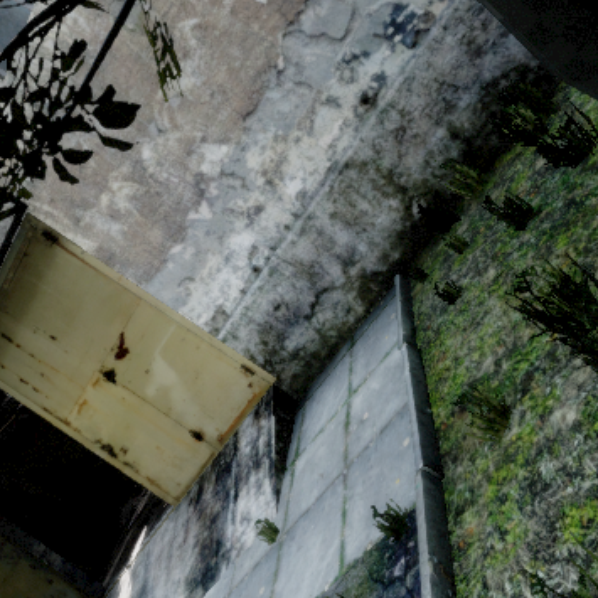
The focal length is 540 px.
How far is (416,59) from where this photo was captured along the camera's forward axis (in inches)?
216

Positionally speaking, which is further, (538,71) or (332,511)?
(538,71)

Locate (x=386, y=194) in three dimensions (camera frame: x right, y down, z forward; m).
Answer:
(0.97, -1.21, 6.14)

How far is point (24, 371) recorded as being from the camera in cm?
783

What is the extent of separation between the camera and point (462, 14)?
17.3 ft

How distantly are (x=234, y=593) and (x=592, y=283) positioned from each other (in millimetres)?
4318

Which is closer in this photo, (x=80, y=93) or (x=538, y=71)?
(x=80, y=93)

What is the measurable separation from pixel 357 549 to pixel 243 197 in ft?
12.7

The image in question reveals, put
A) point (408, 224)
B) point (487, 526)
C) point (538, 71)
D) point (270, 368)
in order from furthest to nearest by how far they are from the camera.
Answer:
point (270, 368) → point (408, 224) → point (538, 71) → point (487, 526)

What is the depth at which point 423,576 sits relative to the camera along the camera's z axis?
2.97 metres

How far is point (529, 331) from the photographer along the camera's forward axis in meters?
3.59

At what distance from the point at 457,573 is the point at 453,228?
3.63 m

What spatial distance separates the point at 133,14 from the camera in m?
5.54

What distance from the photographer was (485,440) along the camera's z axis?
10.7 ft

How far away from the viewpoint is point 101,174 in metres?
6.41

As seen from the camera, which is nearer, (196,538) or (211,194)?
(211,194)

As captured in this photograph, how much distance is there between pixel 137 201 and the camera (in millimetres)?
6510

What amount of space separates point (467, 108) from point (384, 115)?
2.74 feet

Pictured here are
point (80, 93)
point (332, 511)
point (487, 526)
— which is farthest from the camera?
point (332, 511)

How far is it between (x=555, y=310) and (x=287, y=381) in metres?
4.50

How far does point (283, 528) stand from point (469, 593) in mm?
2800

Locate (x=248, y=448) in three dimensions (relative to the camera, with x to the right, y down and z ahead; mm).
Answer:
(-676, 1834, 7128)

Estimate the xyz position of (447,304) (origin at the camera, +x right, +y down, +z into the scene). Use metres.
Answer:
(1.26, 0.01, 4.92)
